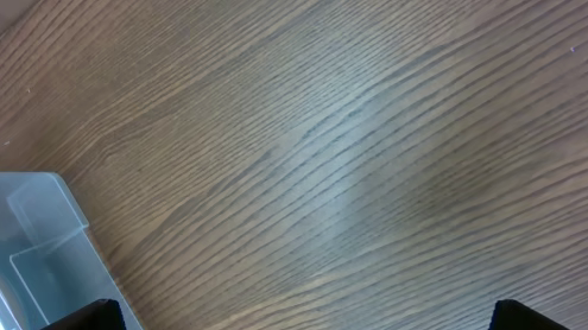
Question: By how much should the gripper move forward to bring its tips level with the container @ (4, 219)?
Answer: The container @ (4, 219): 22.0 centimeters.

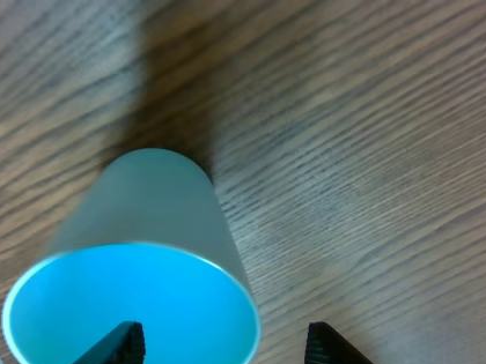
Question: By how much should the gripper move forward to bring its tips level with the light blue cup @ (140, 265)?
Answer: The light blue cup @ (140, 265): 8.0 centimeters.

